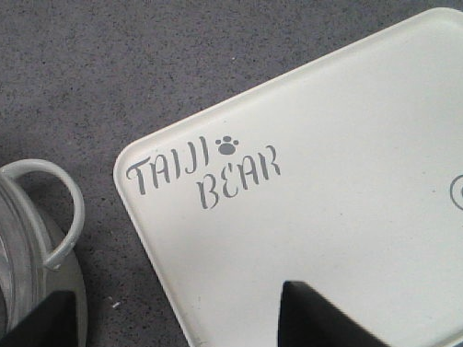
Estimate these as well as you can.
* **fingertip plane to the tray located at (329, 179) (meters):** 0.272
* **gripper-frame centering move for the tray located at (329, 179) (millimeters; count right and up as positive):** (140, -56)
